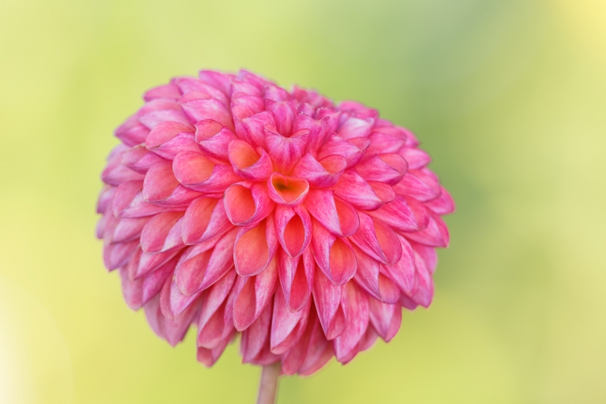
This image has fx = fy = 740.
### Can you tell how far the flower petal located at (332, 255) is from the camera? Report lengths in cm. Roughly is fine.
Its depth is about 20 centimetres.

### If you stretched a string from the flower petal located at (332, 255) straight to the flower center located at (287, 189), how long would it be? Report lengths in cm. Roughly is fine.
Just about 2 centimetres.

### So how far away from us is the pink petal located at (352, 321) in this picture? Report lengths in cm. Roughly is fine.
About 20 centimetres from the camera.

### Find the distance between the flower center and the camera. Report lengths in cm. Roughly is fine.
Somewhere near 20 centimetres.

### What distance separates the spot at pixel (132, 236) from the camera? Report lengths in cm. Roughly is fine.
I'd estimate 20 centimetres.

